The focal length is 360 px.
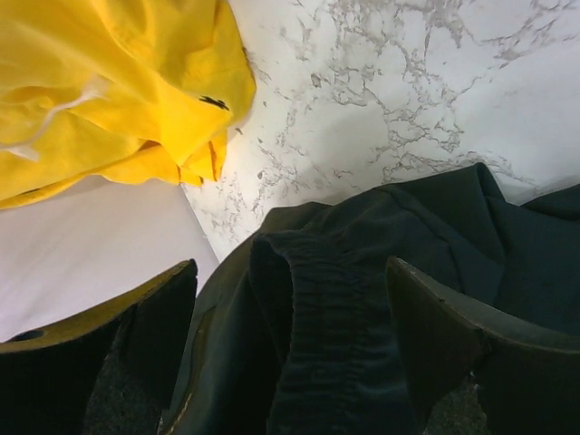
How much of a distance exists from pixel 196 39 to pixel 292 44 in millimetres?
87

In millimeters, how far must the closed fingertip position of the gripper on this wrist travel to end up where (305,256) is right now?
18

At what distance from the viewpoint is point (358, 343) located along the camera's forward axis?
142 mm

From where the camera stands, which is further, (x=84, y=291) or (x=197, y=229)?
(x=197, y=229)

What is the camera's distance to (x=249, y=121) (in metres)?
0.388

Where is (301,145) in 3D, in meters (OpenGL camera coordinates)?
(0.006, 0.070, -0.336)

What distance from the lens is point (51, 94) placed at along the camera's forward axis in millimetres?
367

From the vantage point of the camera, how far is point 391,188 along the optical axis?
24.1 cm

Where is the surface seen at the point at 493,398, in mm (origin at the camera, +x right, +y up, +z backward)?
(37, -34, -66)

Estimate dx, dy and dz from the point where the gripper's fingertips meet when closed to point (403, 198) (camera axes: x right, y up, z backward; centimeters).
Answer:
(7.1, 3.1, -7.6)

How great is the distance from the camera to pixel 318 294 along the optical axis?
5.91 inches

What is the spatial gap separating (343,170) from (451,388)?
23.8 centimetres

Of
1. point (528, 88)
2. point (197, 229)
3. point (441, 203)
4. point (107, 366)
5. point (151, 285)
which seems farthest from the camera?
point (197, 229)

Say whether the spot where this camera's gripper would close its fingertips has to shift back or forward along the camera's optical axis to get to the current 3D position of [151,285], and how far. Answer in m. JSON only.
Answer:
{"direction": "back", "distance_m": 0.042}

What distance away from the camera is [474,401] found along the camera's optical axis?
2.84 inches

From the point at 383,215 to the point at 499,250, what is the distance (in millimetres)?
65

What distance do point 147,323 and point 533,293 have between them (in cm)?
19.0

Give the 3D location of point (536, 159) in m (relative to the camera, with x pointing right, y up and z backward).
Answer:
(0.126, 0.031, -0.184)

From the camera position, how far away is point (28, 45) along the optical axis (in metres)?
0.295

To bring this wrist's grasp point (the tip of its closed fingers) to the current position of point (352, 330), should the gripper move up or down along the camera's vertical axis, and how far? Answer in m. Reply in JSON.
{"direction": "down", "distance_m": 0.027}

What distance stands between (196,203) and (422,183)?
506 mm

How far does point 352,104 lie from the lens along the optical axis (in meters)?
0.265

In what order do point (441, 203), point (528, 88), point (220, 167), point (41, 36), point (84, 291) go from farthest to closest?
point (84, 291)
point (220, 167)
point (41, 36)
point (441, 203)
point (528, 88)

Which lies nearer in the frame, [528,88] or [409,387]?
[409,387]

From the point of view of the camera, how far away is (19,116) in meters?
0.374

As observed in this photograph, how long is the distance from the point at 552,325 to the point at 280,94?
0.266m

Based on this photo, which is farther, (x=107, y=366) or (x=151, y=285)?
(x=151, y=285)
